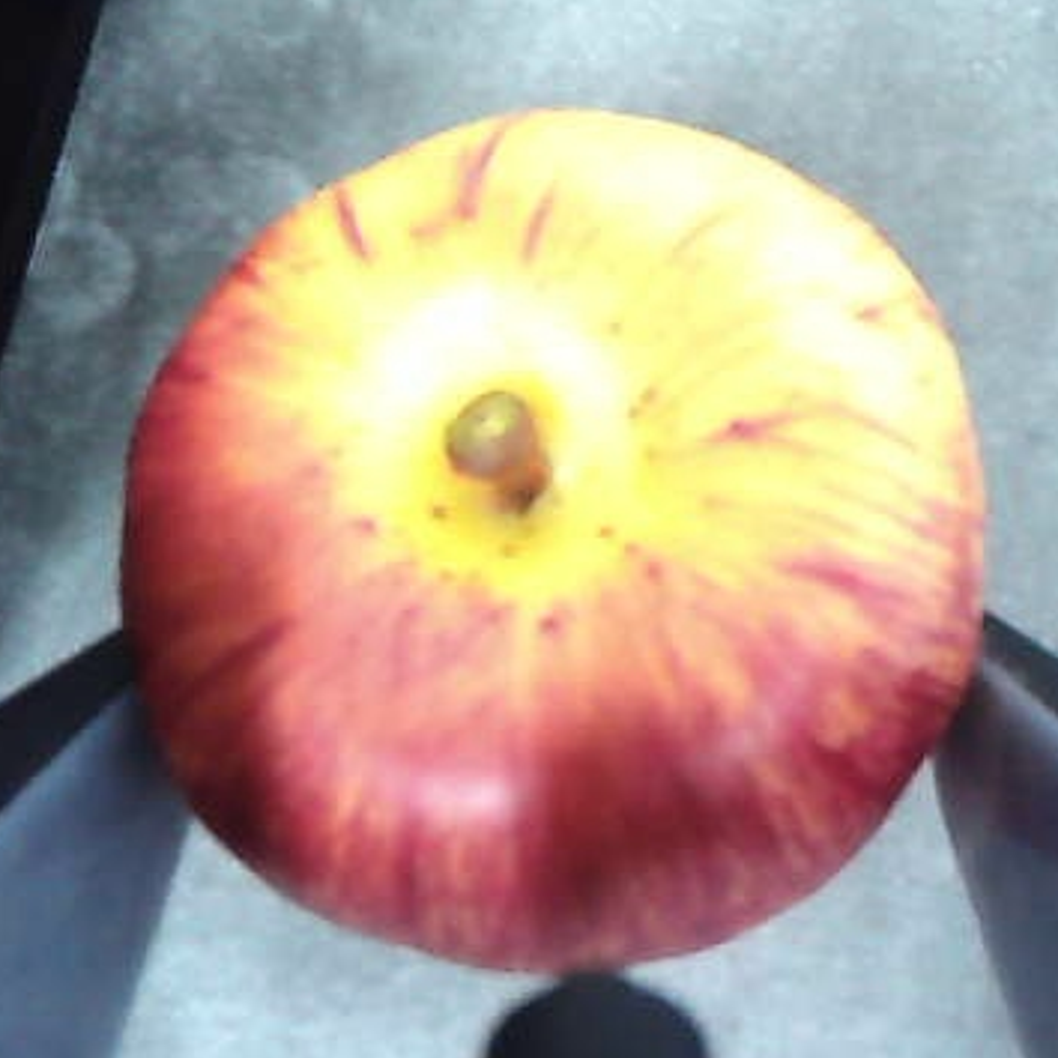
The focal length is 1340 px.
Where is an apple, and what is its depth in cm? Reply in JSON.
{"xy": [557, 533], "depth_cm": 9.8}
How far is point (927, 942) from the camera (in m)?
0.15
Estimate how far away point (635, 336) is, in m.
0.10
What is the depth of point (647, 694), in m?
0.09
